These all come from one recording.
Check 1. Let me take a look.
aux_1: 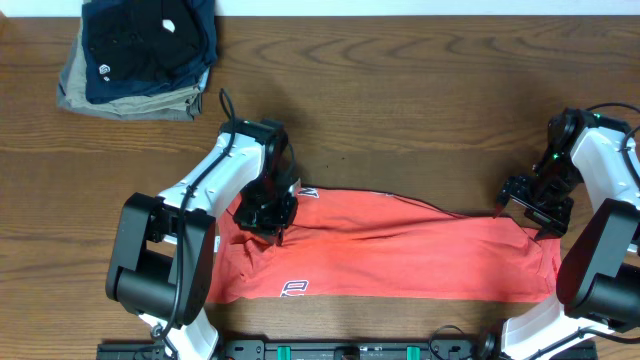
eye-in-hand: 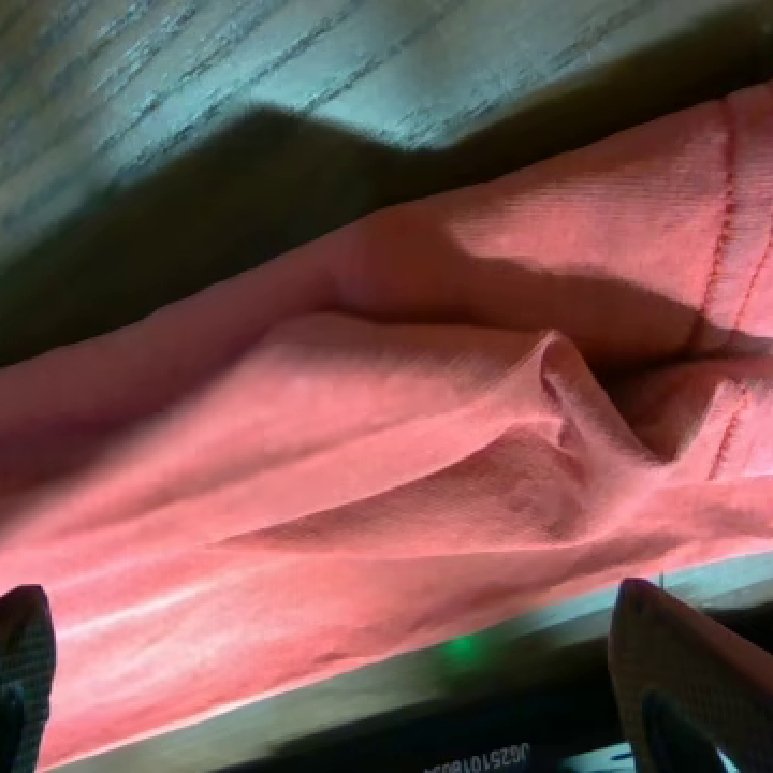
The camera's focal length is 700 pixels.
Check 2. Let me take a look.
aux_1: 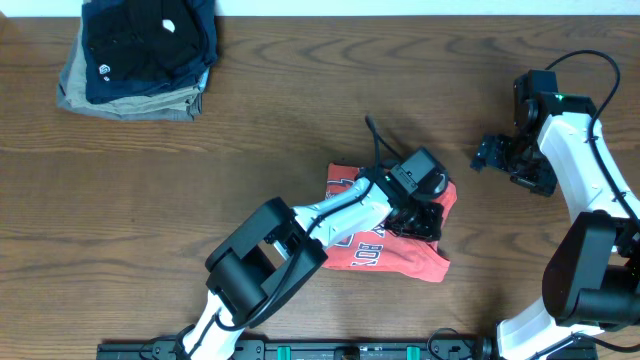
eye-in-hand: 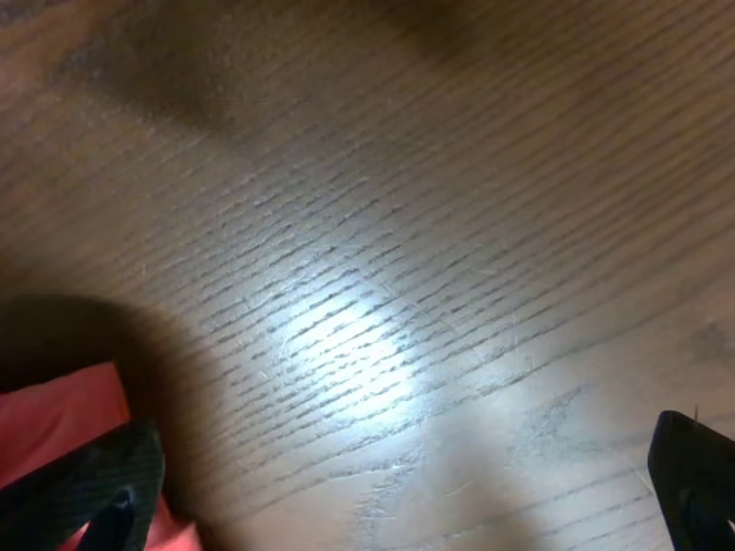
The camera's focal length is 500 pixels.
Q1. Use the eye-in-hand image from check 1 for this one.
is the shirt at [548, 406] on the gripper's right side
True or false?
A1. True.

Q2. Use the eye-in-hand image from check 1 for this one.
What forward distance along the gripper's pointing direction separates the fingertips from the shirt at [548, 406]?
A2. Approximately 38 mm.

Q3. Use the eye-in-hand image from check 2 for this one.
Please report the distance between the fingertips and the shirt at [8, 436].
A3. About 137 mm from the shirt at [8, 436].

